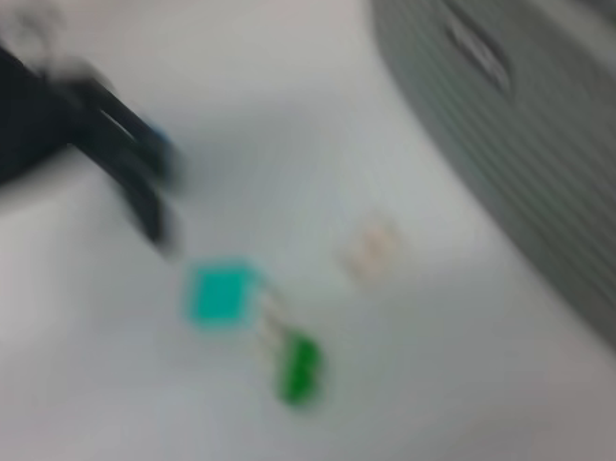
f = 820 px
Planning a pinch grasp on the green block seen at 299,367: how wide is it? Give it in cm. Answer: Roughly 1.6cm
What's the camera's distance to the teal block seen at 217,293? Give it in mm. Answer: Roughly 399mm
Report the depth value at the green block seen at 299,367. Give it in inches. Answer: Roughly 14.5in
